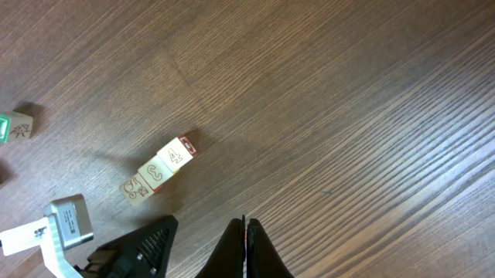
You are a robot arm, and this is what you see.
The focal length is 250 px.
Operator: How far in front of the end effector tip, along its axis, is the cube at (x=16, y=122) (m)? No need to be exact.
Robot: 0.19
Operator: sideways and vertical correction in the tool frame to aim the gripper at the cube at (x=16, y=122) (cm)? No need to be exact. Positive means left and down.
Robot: +26, +3
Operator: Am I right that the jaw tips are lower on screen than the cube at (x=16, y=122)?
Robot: yes
